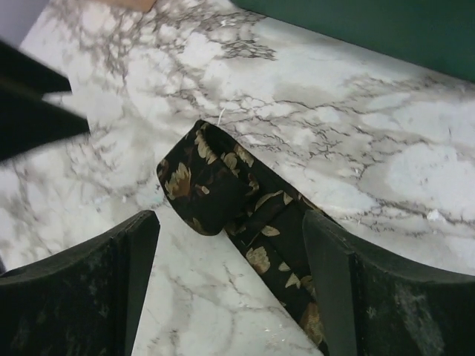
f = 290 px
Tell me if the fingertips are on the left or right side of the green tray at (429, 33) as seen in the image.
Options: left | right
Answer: left
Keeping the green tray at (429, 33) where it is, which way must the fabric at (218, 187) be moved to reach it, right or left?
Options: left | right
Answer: right
